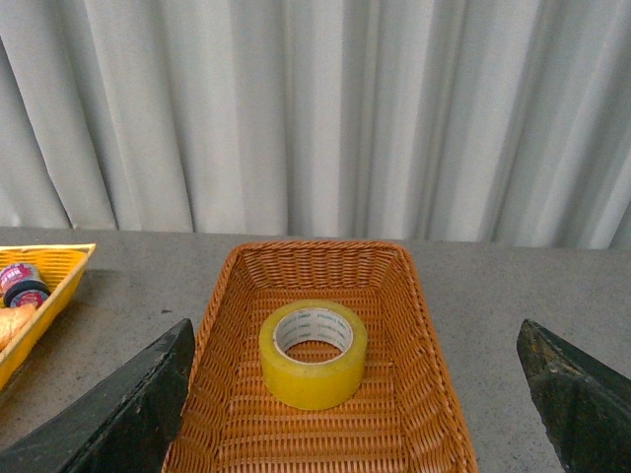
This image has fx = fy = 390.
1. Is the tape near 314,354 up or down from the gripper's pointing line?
In gripper coordinates, the vertical direction toward the tape near 314,354 is down.
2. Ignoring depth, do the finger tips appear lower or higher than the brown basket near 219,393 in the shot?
In the shot, the finger tips appear higher than the brown basket near 219,393.
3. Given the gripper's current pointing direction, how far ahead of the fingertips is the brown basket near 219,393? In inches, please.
7.3 in more.
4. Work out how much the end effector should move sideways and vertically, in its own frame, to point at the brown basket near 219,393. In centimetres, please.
Move the gripper 10.5 cm to the left and 25.7 cm down.
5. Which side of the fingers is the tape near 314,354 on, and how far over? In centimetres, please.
Maybe 1.1 cm to the left.
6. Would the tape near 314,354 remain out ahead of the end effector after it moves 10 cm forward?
Yep.
